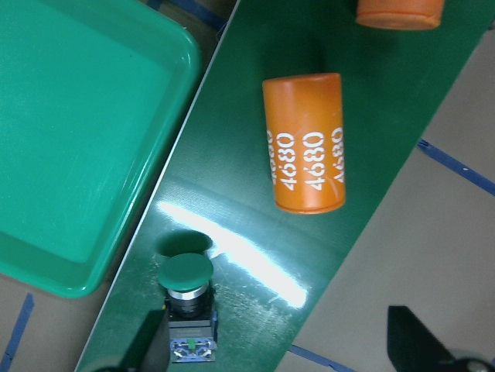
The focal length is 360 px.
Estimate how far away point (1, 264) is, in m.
0.307
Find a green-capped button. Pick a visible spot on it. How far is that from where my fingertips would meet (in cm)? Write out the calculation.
Where the fingertips would meet: at (275, 315), depth ≈ 16.0 cm
Green-capped button: at (186, 271), depth ≈ 25.0 cm
Ahead = object depth - fingertip depth = 25.0 - 16.0 = 9.0 cm
Right of the fingertips ≈ -5.5 cm
Down from the fingertips ≈ 0.2 cm
Total distance = sqrt(ahead^2 + right^2 + down^2) = sqrt(9.0^2 + (-5.5)^2 + 0.2^2) = 10.5 cm
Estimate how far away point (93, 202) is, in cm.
31.9
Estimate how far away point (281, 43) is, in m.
0.226
